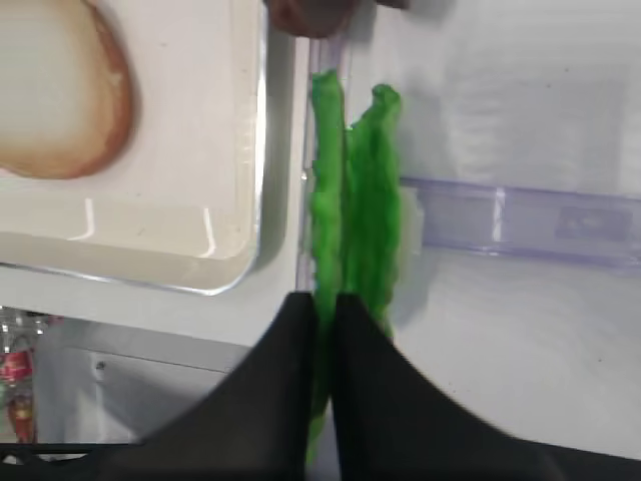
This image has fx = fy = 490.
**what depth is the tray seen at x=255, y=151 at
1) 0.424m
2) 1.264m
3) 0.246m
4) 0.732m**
3) 0.246m

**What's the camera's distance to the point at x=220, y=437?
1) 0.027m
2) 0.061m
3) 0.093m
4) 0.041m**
2) 0.061m

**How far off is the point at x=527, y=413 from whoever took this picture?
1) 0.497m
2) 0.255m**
2) 0.255m

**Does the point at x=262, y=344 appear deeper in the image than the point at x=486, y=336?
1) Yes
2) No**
2) No

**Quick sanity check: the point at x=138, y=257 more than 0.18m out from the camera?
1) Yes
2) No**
1) Yes

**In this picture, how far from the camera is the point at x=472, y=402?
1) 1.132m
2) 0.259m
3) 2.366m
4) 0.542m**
2) 0.259m

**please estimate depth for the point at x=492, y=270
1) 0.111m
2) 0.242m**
2) 0.242m

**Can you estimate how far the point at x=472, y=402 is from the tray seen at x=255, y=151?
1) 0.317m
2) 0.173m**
2) 0.173m

